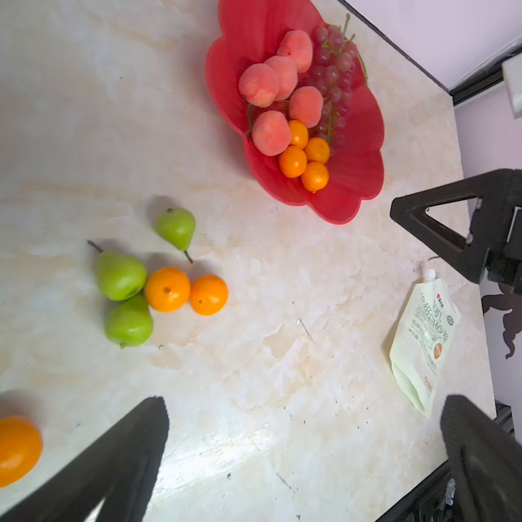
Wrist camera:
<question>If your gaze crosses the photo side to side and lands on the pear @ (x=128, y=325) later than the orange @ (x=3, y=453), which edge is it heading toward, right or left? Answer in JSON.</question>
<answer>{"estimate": "right"}</answer>
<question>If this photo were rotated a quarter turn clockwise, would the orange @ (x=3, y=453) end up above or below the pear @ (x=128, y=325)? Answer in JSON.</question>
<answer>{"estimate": "above"}</answer>
